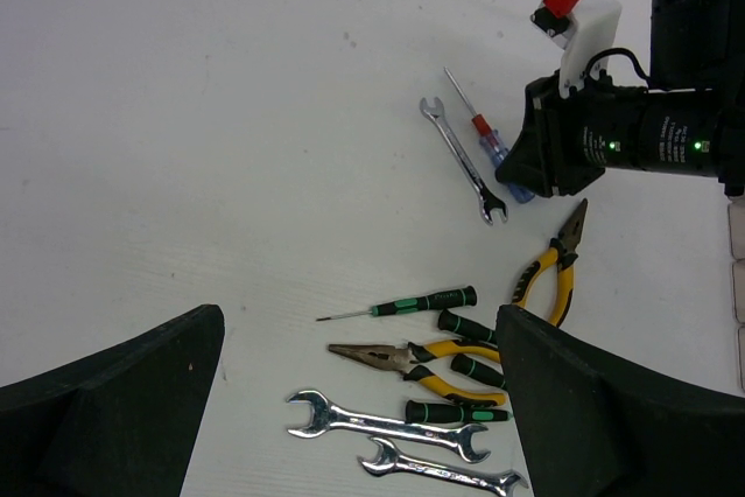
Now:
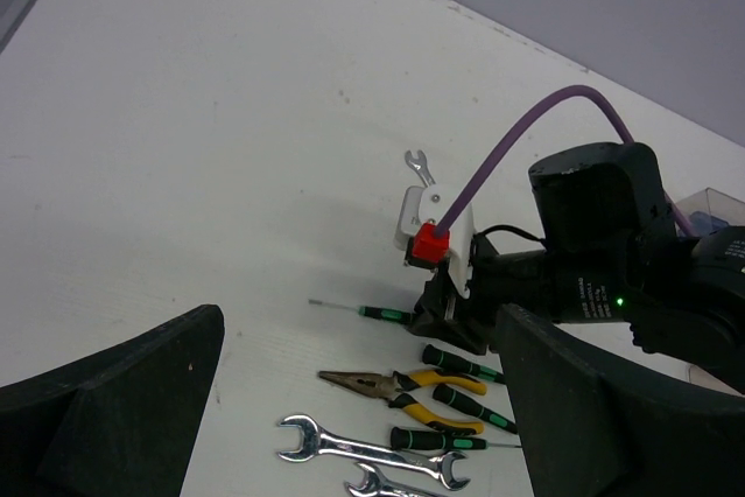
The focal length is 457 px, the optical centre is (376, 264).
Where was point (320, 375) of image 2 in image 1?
[329, 348]
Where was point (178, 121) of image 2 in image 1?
[169, 80]
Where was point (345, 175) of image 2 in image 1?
[353, 130]
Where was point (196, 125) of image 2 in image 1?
[188, 82]
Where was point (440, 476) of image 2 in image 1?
[458, 448]
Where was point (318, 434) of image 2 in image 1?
[329, 409]
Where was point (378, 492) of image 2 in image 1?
[393, 466]
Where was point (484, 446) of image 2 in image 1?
[506, 417]
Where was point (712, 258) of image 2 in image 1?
moved
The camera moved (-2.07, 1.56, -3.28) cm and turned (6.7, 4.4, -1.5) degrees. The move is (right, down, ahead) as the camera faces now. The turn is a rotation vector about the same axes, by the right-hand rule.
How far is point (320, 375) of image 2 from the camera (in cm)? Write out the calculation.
Same point in image 1: (329, 348)
Lens distortion: small
Corrected for the turn = (329, 348) rotated by (-6.7, -4.4, 1.5) degrees = (288, 404)
Shift in x = 288 - 320 = -32 px
Pixels from centre = 288 - 376 = -88 px
Depth = (focal length * move right - pixels from centre * move ahead) / shift = (457 * (-2.07) - (-88) * (-3.28)) / (-32) = (-945.99 - 288.64) / (-32) = -1234.63 / (-32) = 38.6 cm
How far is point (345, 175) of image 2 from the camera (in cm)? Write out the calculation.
Same point in image 1: (353, 130)
Lens distortion: small
Corrected for the turn = (353, 130) rotated by (-6.7, -4.4, 1.5) degrees = (321, 185)
Shift in x = 321 - 345 = -24 px
Pixels from centre = 321 - 376 = -55 px
Depth = (focal length * move right - pixels from centre * move ahead) / shift = (457 * (-2.07) - (-55) * (-3.28)) / (-24) = (-945.99 - 180.4) / (-24) = -1126.39 / (-24) = 46.9 cm
